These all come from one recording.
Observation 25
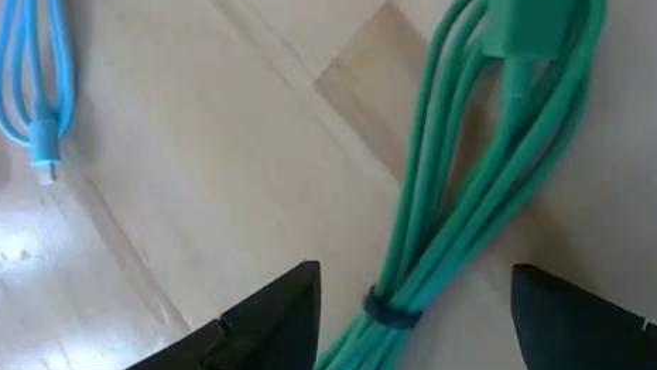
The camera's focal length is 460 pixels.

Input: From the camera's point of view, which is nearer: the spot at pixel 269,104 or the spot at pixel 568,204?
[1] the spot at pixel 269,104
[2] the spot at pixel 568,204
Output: [2]
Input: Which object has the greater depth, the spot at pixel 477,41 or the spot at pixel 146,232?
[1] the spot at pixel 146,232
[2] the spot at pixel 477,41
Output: [1]
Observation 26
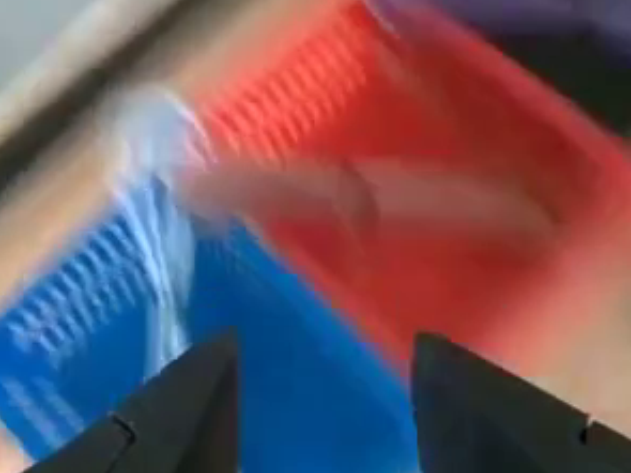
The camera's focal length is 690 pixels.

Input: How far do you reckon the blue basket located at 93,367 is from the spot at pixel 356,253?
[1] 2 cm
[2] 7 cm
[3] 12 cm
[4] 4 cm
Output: [3]
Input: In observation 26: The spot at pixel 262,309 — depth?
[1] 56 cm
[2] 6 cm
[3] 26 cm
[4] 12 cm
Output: [3]
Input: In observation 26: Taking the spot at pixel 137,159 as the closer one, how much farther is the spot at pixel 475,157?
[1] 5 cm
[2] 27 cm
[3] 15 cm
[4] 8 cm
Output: [1]
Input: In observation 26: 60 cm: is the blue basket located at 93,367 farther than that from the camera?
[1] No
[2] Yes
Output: [1]
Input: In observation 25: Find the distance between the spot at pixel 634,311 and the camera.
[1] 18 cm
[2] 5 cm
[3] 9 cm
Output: [3]
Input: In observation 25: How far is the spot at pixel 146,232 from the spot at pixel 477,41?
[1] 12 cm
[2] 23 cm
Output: [1]
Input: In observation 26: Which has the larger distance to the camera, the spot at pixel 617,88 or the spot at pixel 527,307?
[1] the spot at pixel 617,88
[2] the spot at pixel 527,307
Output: [1]
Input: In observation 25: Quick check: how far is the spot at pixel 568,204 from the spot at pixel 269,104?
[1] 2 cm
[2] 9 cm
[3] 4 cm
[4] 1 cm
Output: [2]
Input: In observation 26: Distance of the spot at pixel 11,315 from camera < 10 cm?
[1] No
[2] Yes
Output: [1]
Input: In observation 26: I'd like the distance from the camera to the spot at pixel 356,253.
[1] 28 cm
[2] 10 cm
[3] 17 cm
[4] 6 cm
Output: [1]
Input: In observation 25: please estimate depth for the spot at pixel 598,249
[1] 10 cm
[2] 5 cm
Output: [1]
